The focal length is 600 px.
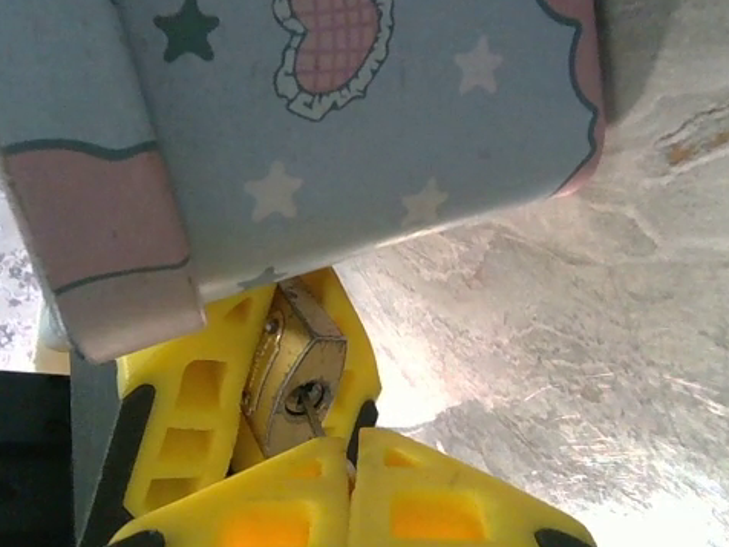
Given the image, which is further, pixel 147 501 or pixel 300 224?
pixel 147 501

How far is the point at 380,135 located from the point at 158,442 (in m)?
0.062

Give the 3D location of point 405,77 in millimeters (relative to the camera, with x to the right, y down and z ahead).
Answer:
(5, -24, 71)

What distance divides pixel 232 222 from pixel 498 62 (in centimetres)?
3.9

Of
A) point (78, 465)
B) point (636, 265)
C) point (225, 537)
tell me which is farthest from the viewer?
point (78, 465)

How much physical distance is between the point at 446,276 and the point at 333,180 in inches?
3.67

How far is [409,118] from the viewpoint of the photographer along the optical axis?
0.073 m

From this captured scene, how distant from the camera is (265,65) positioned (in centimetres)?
6.5

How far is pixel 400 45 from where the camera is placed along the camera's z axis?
0.070m

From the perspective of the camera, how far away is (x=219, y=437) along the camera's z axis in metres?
0.103

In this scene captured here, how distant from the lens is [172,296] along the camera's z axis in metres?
0.066

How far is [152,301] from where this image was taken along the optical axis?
0.065 m

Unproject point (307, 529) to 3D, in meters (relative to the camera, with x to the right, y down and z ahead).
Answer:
(-0.007, 0.029, 0.070)

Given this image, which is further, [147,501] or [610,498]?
[610,498]

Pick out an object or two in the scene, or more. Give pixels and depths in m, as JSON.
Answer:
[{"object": "key", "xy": [311, 411], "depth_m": 0.103}, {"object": "brass padlock", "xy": [296, 362], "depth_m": 0.100}]

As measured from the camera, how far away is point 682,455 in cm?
9.7

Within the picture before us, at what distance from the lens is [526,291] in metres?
0.125
